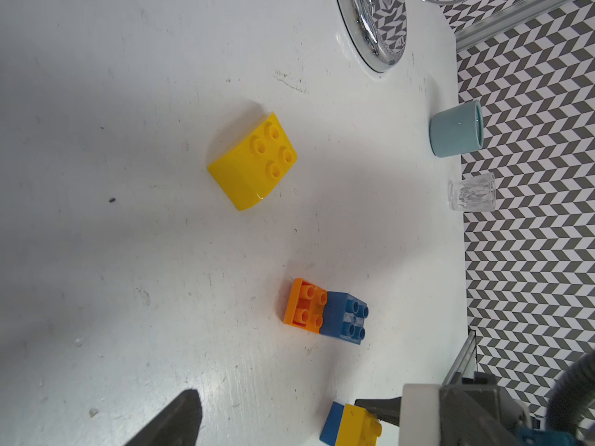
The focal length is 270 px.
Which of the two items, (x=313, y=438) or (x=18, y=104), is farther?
(x=313, y=438)

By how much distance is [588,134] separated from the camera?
0.55 metres

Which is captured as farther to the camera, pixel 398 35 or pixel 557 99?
pixel 557 99

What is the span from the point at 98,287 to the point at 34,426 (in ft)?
0.17

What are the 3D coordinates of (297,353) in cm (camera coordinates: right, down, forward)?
(0.1, 10.0, 21.1)

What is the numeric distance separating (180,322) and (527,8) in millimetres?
862

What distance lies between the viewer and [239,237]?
17.9 centimetres

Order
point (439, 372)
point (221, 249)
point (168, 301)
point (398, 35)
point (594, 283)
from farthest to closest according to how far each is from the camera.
point (594, 283), point (439, 372), point (398, 35), point (221, 249), point (168, 301)

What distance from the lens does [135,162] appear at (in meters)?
0.14

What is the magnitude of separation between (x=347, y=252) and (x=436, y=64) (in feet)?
1.52

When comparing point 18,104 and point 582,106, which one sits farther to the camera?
point 582,106

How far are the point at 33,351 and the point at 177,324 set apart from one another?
0.183ft

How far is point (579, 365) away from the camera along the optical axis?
8.8 centimetres

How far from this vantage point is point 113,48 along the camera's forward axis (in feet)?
0.44

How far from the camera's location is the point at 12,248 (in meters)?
0.10

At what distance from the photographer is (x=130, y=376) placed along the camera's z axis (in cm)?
12.7

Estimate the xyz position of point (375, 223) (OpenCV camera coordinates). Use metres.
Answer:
(0.095, 0.003, 0.320)

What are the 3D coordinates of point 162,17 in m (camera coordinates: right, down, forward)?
(-0.073, -0.103, 0.154)

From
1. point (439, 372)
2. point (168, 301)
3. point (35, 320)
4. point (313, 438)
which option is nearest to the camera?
point (35, 320)

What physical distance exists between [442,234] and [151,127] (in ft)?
1.71

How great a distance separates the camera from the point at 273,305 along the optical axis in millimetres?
197

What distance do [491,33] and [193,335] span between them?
2.800 ft

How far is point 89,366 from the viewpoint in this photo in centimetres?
11.6
